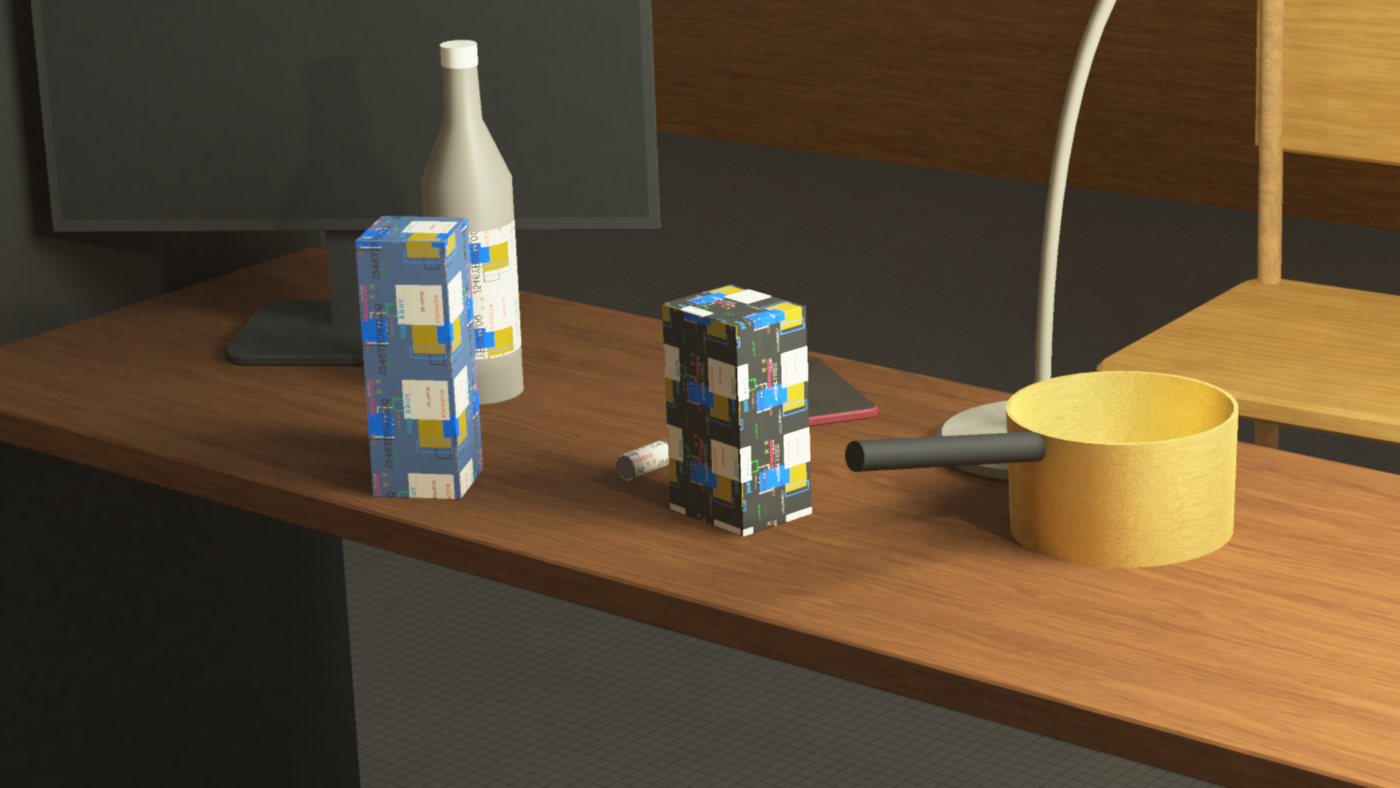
foreground pick, the spot at x=446, y=344 vs the spot at x=675, y=157 ... the spot at x=446, y=344
deeper of the spot at x=528, y=320 and the battery at x=643, y=460 ... the spot at x=528, y=320
the pot at x=1100, y=480 distance from viewpoint ... 2.47 meters
nearest to cam (the spot at x=113, y=133|the box at x=737, y=409) ... the box at x=737, y=409
the bottle at x=487, y=203 range from camera ... 2.85 meters
